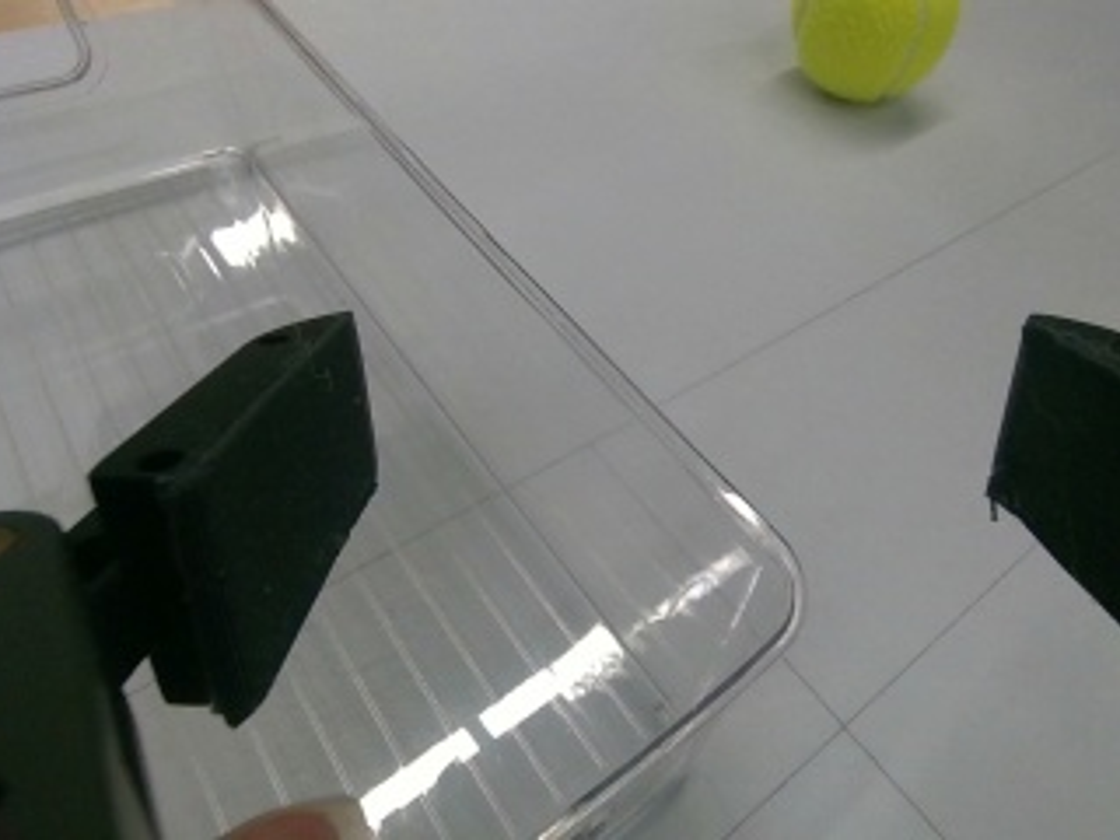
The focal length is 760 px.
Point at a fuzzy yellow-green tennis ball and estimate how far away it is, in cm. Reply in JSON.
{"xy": [869, 43], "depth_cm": 29.8}
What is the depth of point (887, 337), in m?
0.241
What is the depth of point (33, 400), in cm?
19.2
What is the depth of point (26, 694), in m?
0.050
